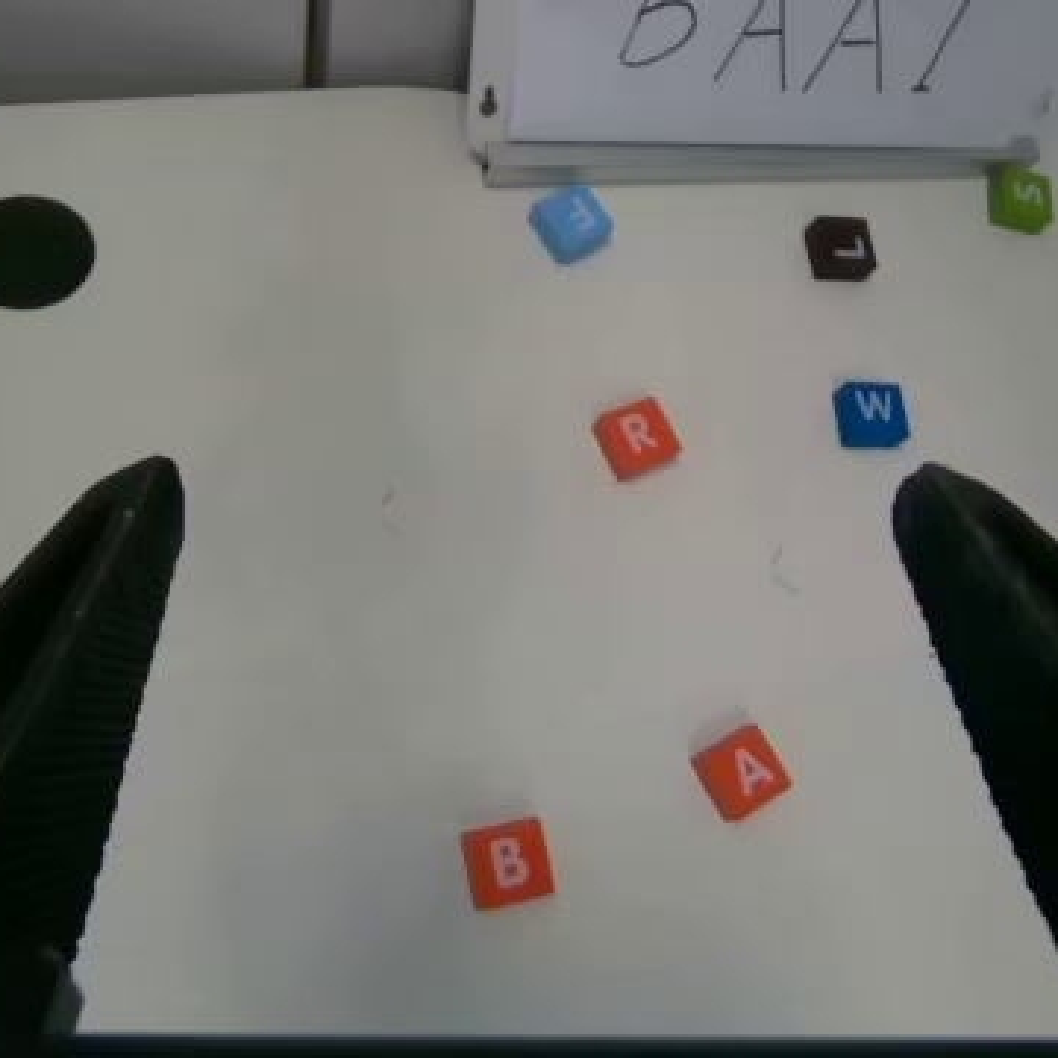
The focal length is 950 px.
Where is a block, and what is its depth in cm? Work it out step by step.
Position in the image: (506, 850)
Opposite edges: (469, 872), (547, 855)
Span in the image = sqrt((547 - 469)^2 + (872 - 855)^2) = 80 px
Actual span: about 3.1 cm
Distance = focal length * actual span / span in the image = 950 * 3.1 / 80 = 36.8 cm
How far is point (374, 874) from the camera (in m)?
0.37
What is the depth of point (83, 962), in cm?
33.8
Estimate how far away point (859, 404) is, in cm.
46.2
